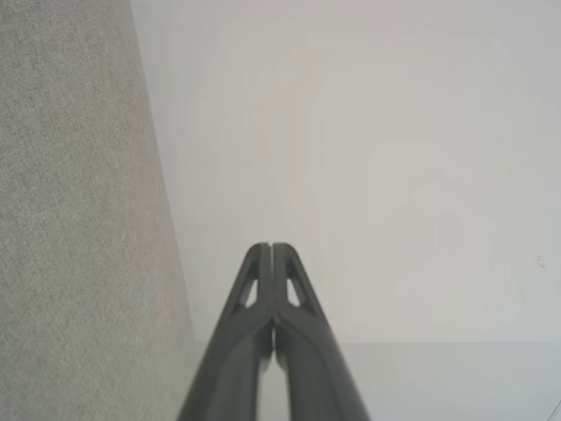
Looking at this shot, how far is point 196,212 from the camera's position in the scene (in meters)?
0.686

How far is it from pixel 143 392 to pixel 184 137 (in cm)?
36.9

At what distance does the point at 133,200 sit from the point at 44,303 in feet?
0.436

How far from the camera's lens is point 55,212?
22.2 cm

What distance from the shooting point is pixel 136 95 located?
35.7cm

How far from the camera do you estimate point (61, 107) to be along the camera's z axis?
22.8 centimetres

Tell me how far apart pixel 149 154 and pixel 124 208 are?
9.0cm

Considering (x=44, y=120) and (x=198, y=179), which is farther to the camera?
(x=198, y=179)

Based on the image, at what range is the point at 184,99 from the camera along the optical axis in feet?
1.865

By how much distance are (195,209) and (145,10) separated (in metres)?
0.321

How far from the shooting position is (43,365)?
217mm

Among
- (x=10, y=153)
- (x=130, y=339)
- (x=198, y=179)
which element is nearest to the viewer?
(x=10, y=153)

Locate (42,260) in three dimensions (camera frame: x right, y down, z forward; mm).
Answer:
(-127, 26, 212)

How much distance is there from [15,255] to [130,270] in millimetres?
139

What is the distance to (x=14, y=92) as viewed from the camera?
0.621ft

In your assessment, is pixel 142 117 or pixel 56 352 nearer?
pixel 56 352

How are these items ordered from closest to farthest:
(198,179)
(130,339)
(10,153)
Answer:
(10,153), (130,339), (198,179)

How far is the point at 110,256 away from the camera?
0.290m

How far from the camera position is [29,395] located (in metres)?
0.207

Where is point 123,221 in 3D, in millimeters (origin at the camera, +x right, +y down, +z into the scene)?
(-123, 8, 313)

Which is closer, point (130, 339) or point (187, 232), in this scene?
point (130, 339)

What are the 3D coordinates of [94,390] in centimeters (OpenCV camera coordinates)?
(-12.6, 12.3, 27.4)

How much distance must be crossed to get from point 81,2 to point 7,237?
167 mm
